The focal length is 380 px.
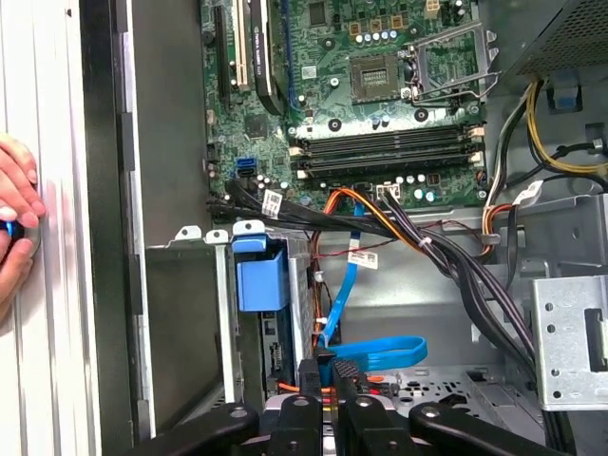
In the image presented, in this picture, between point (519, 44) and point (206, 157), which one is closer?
point (519, 44)

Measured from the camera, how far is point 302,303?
0.734ft

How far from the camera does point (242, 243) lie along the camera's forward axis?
197 mm

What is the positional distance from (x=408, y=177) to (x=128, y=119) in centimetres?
21.5

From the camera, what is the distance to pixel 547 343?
0.172 metres

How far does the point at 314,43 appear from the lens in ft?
1.123

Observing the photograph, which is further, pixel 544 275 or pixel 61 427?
pixel 61 427

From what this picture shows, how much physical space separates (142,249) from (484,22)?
31.5 cm

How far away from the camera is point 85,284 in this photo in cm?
39.1

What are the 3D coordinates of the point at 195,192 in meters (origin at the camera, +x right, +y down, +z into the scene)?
(-0.088, -0.034, 0.311)

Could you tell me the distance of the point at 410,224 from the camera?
0.273m

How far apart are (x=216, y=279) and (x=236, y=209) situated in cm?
9.7

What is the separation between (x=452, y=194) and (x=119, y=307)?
0.266 meters

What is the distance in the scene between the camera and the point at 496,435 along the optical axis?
9.7cm

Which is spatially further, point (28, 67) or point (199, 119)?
point (28, 67)

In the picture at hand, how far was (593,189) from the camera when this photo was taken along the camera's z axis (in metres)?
0.314

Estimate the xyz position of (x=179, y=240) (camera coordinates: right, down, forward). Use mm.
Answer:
(-68, 4, 207)

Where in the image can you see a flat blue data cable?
(380, 352)
